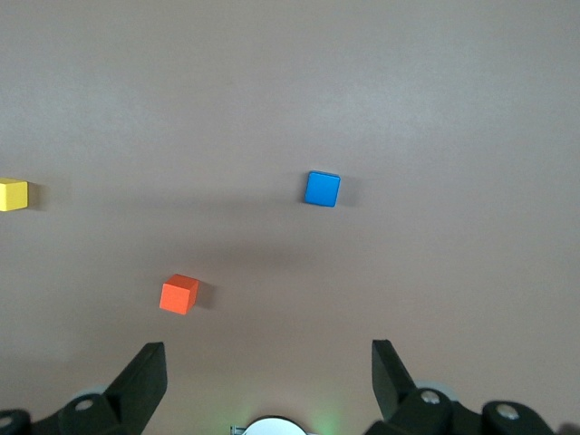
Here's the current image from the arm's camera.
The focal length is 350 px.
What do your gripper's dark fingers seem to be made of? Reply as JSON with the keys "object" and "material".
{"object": "gripper fingers", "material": "black plastic or coated metal"}
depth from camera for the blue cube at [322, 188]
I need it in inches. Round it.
Somewhere near 22 inches.
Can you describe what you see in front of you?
I see a plain greyish surface with three small cubes spread out on it: a yellow one at the left edge, a blue one above the middle, and an orange-red one lower down. Black gripper parts show at the bottom corners, and a white rounded object sits at the bottom edge between them.
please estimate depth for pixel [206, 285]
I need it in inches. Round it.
Approximately 26 inches.
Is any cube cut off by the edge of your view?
Yes, one is.
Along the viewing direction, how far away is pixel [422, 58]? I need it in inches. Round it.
Pixel [422, 58] sits about 22 inches away.
